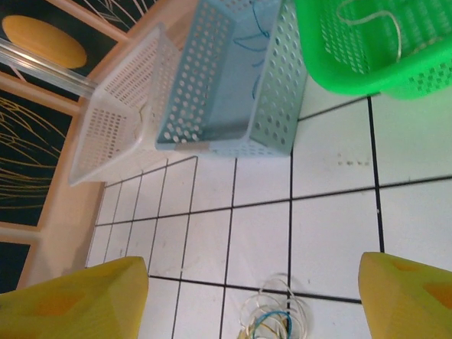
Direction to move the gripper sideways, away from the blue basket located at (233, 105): right.
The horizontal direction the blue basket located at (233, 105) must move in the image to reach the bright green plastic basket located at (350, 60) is right.
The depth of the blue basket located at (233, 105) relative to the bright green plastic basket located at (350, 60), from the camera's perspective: farther.
